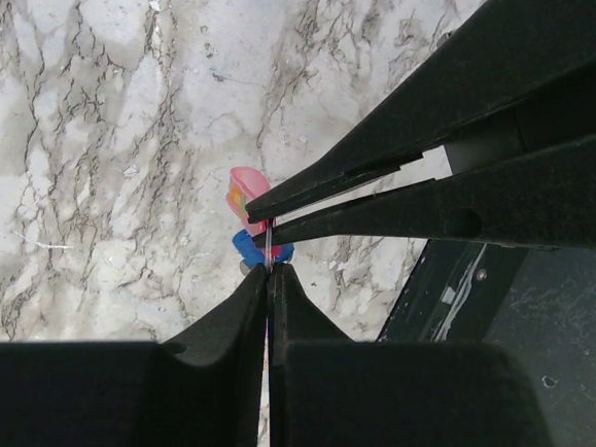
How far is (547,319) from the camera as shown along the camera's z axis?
0.481 metres

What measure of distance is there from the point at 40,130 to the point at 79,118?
0.090ft

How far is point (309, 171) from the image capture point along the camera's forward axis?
0.124 metres

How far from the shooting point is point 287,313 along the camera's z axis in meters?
0.093

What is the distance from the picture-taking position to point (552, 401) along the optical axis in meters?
0.513

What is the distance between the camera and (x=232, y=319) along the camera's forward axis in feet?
0.294

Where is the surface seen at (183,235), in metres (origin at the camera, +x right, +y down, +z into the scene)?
(-0.093, 0.010, 0.327)

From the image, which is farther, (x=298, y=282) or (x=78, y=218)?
(x=78, y=218)

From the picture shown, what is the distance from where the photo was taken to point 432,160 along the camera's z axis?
0.389m

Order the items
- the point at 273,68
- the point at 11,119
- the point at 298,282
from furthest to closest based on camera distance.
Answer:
1. the point at 273,68
2. the point at 11,119
3. the point at 298,282

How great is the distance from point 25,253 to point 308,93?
0.827 feet

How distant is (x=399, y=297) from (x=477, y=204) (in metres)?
0.332

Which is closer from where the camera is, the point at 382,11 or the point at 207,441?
the point at 207,441

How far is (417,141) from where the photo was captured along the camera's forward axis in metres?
0.098

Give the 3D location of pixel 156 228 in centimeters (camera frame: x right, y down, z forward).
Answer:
(-11.2, 0.4, 31.9)

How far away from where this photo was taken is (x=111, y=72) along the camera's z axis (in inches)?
11.34

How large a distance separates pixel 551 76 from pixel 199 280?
0.305m

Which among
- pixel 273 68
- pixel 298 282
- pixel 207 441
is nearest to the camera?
pixel 207 441

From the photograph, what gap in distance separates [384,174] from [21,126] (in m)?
0.278

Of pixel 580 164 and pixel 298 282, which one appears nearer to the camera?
pixel 580 164

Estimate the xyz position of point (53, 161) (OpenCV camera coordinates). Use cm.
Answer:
(-17.8, -4.5, 28.7)

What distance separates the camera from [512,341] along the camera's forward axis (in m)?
0.468

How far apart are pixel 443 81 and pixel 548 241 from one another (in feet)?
0.132
